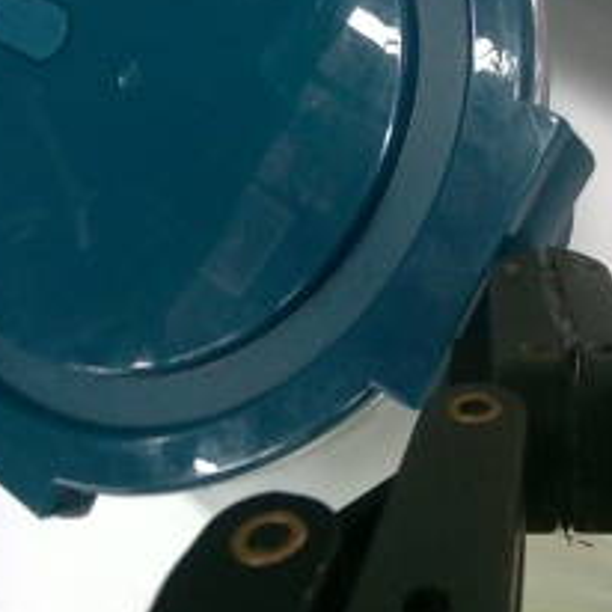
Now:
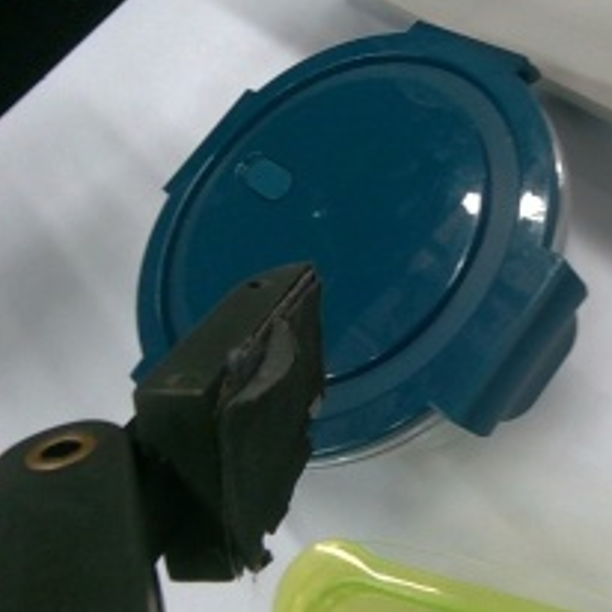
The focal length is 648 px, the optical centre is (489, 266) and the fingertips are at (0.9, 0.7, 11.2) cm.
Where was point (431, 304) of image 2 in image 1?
[348, 214]
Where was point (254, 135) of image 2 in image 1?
out of view
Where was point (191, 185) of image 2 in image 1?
out of view
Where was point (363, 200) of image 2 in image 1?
[198, 45]
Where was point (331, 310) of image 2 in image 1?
[178, 240]
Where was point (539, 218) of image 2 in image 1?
[506, 54]
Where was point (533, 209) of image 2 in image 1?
[494, 40]
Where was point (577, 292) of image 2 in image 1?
[581, 168]
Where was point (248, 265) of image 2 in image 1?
[27, 181]
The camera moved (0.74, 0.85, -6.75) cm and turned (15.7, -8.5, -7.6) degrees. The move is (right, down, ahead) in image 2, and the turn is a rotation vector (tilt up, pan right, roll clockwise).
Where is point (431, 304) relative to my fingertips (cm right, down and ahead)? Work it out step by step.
Same point in image 1: (348, 214)
Lens distortion: small
With the camera's turn undone = (348, 214) rotated by (-15.7, 8.5, 7.6) degrees = (442, 380)
Parallax in y = 380 - 304 = 76 px
Pixels from centre = 380 - 266 = 114 px
Depth = (focal length × move down - pixels from centre × move ahead) / parallax = (648 × 0.85 - 114 × (-6.75)) / 76 = (550.8 - (-769.5)) / 76 = 1320.3 / 76 = 17.4 cm
Right of the camera = (x - centre x) × depth / focal length = (431 - 489) × 17.4 / 648 = -1.6 cm
Down from the camera = (y - centre y) × depth / focal length = (304 - 266) × 17.4 / 648 = 1.0 cm
Offset = (right, down, depth) - fingertips = (-1.6, 1.0, 17.4) - (0.9, 0.7, 11.2) = (-2.5, 0.3, 6.2) cm
Would the fingertips close on that exact spot? no
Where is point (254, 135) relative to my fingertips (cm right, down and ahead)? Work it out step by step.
Same point in image 1: out of view, so can't triangulate
Estimated depth ≈ 22.9 cm
Right of the camera = (x - centre x) × depth / focal length = (254 - 489) × 22.9 / 648 = -8.3 cm
Down from the camera = (y - centre y) × depth / focal length = (135 - 266) × 22.9 / 648 = -4.6 cm
Offset = (right, down, depth) - fingertips = (-8.3, -4.6, 22.9) - (0.9, 0.7, 11.2) = (-9.2, -5.3, 11.7) cm
Would the fingertips close on that exact spot? no
